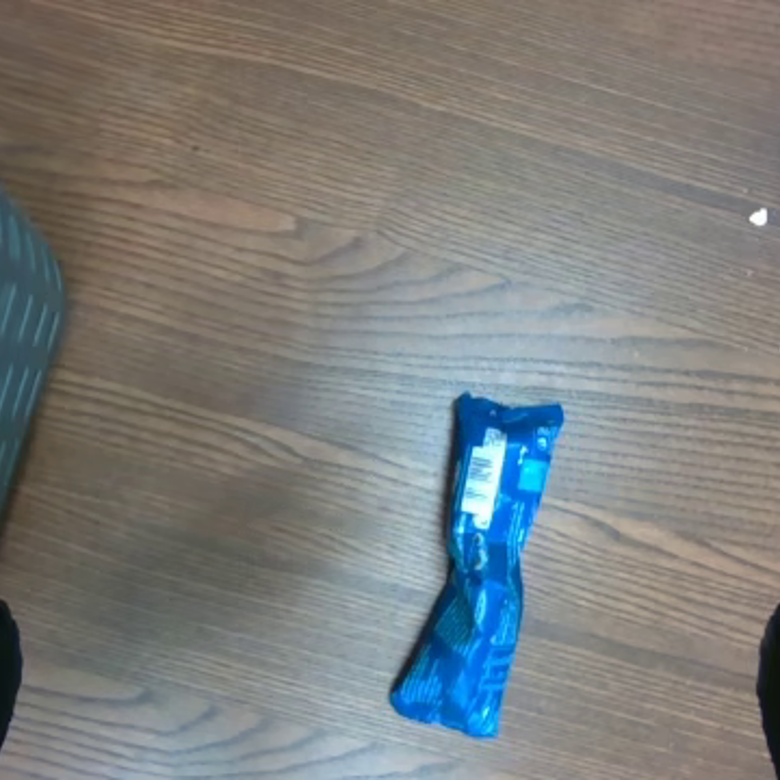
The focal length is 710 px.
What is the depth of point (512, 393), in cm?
42.2
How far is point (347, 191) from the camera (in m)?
0.42
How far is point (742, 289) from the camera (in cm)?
43.6
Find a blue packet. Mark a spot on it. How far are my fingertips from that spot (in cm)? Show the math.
Where the fingertips would meet: pixel (373, 641), depth ≈ 9.5 cm
Blue packet: pixel (451, 685), depth ≈ 38.2 cm
Ahead = object depth − fingertip depth = 38.2 − 9.5 = 28.7 cm
Right of the fingertips ≈ 4.0 cm
Down from the fingertips ≈ 12.6 cm
Total distance = √(ahead² + right² + down²) = √(28.7² + 4.0² + 12.6²) = 31.6 cm
